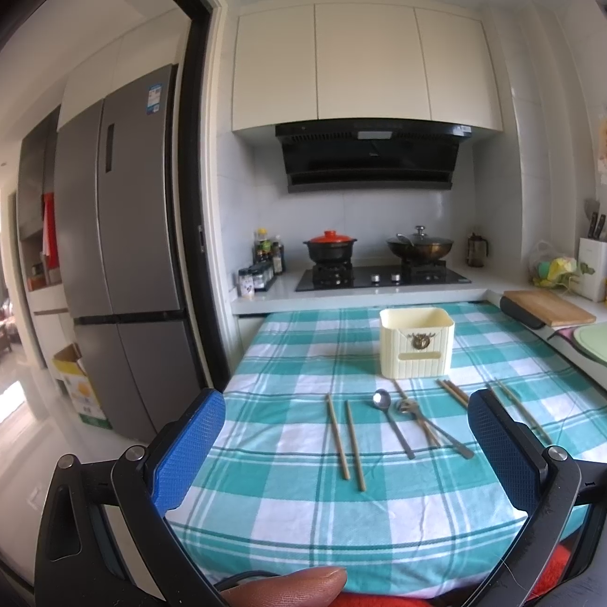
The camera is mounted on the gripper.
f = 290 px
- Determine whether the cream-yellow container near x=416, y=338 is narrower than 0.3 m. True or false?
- True
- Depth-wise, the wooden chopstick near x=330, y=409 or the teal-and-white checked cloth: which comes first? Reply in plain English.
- Between the wooden chopstick near x=330, y=409 and the teal-and-white checked cloth, the lens is nearest to the teal-and-white checked cloth.
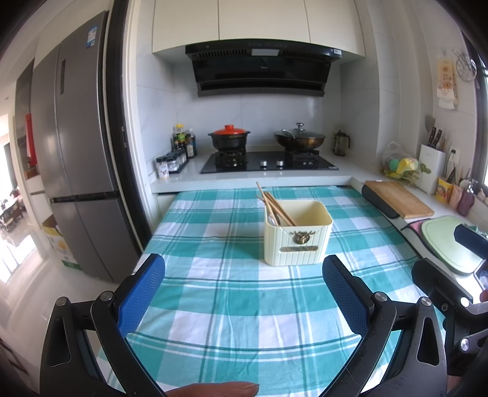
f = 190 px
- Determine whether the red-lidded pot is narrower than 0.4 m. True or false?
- True
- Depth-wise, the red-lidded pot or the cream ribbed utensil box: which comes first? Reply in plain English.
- Between the red-lidded pot and the cream ribbed utensil box, the lens is nearest to the cream ribbed utensil box.
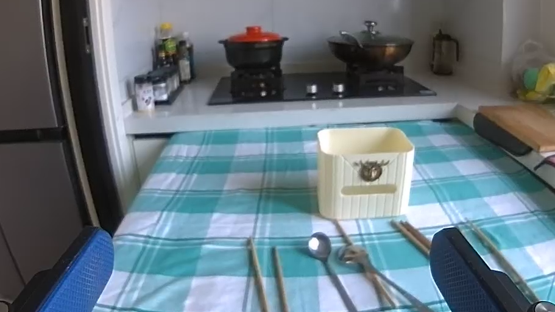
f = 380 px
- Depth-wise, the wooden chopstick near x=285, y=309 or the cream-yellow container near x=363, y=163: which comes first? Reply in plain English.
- Between the wooden chopstick near x=285, y=309 and the cream-yellow container near x=363, y=163, the lens is nearest to the wooden chopstick.
